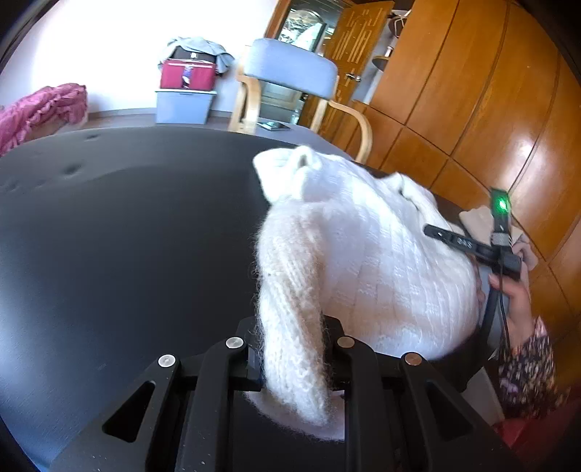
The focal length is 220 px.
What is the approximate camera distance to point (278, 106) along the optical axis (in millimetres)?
2945

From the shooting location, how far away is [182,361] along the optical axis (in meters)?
0.07

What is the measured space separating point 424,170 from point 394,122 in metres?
0.39

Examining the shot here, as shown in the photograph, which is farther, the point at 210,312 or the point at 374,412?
the point at 210,312

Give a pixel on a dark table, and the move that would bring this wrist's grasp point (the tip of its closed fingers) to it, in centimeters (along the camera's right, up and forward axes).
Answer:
(109, 236), offset (-17.5, 4.1, 4.0)

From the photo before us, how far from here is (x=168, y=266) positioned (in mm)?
169

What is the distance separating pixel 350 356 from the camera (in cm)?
7.2

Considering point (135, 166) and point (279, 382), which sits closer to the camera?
point (279, 382)

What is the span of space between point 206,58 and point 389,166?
1716mm

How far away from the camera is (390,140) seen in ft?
3.98

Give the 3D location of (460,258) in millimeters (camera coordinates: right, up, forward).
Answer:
(236, -21, 236)

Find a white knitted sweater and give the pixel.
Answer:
(363, 254)

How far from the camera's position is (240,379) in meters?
0.07

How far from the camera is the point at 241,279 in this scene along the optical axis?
18.3 centimetres

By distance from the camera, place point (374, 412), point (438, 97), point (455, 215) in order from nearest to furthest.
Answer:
1. point (374, 412)
2. point (455, 215)
3. point (438, 97)

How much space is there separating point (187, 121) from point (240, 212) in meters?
2.06

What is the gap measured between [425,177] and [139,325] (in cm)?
133.6

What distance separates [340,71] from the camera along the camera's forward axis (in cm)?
180.3

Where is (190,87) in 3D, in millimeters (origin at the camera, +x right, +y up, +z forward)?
(-839, 1347, 1470)
